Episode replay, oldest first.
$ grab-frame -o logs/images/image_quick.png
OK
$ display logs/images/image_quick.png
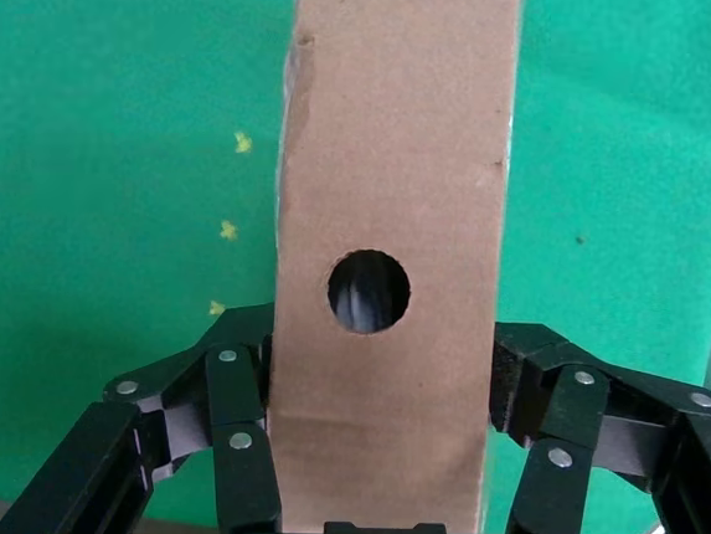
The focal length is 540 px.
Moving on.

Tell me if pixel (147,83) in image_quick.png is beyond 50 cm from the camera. No
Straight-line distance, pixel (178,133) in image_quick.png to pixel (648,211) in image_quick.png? Around 38.6 cm, point to point.
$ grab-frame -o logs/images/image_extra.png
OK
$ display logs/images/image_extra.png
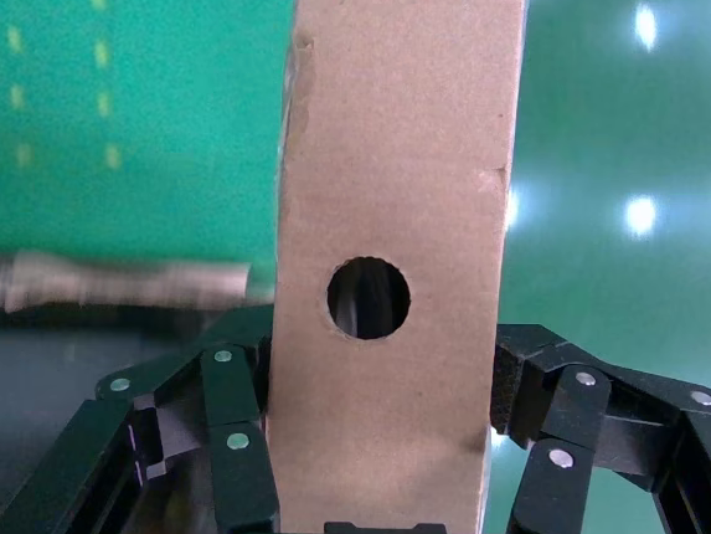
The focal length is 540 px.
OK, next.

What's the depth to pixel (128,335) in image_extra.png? It's 55.1 cm away.
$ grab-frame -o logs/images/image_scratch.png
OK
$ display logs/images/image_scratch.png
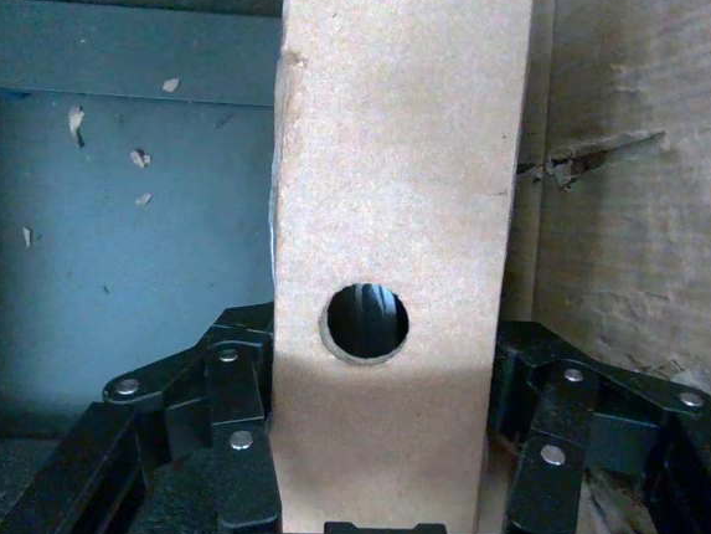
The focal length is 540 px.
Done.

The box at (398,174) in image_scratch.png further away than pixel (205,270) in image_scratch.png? No
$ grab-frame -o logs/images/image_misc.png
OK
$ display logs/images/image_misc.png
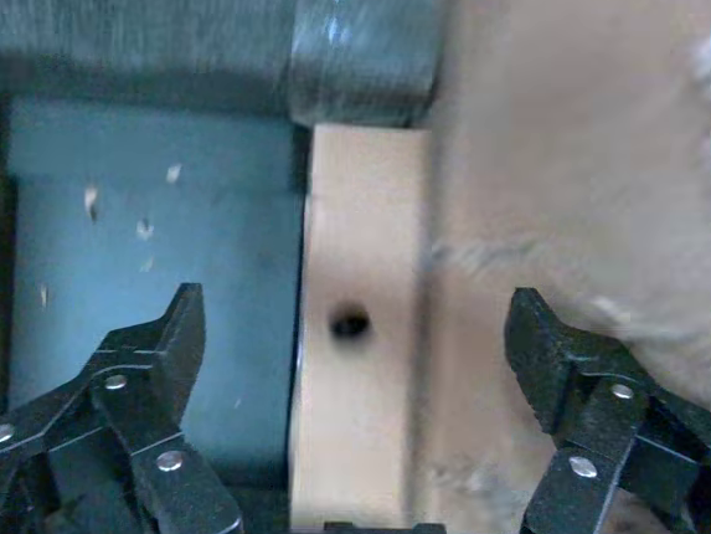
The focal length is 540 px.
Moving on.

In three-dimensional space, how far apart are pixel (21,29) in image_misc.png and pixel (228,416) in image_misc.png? It comes to 22.1 cm.
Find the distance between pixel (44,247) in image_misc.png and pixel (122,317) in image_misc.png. Around 5.9 cm.
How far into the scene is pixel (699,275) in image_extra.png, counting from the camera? The depth is 94.1 cm.
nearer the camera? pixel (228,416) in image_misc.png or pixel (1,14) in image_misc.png Looks like pixel (1,14) in image_misc.png.
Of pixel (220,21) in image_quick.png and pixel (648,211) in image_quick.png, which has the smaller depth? Pixel (220,21) in image_quick.png.
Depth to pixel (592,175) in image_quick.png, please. About 45.8 cm from the camera.
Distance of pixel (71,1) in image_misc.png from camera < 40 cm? Yes
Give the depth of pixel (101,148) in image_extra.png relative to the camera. About 52.8 cm from the camera.
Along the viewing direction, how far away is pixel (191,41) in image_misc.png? Depth: 22.3 cm.
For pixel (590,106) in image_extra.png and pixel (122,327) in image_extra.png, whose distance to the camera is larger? Probably pixel (590,106) in image_extra.png.
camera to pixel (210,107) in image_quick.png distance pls Somewhere near 38.3 cm.
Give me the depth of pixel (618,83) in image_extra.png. Around 86.3 cm.
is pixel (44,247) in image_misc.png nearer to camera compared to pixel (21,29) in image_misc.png No
